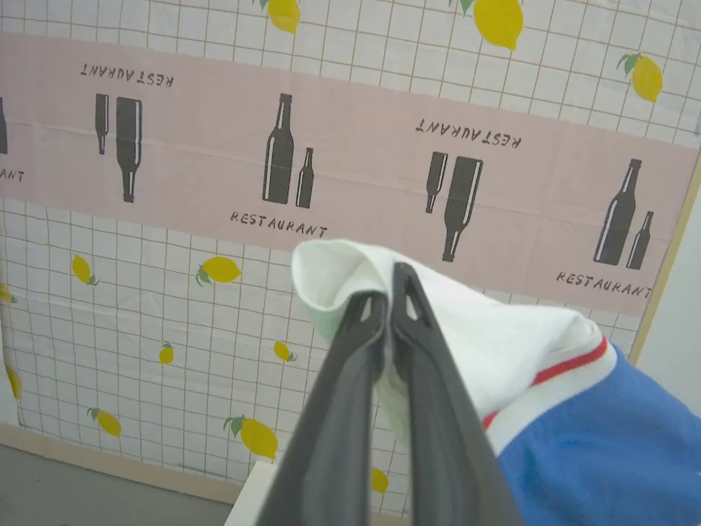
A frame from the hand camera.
Which one is closer up, the spot at pixel (596,64) or the backdrop at (149,305)?
Answer: In the depth comparison of the spot at pixel (596,64) and the backdrop at (149,305), the closer one is the spot at pixel (596,64).
How far does the camera sit from the spot at pixel (372,190)? (in cm)
Answer: Looking through the camera, the spot at pixel (372,190) is about 60.5 cm away.
What distance is the spot at pixel (37,277) from the camera at? (in cm)
Answer: The estimated depth of the spot at pixel (37,277) from the camera is 72.3 cm.
Looking at this photo, what's the depth of the spot at pixel (179,264)? (in cm)
Answer: The spot at pixel (179,264) is at a depth of 67.9 cm.
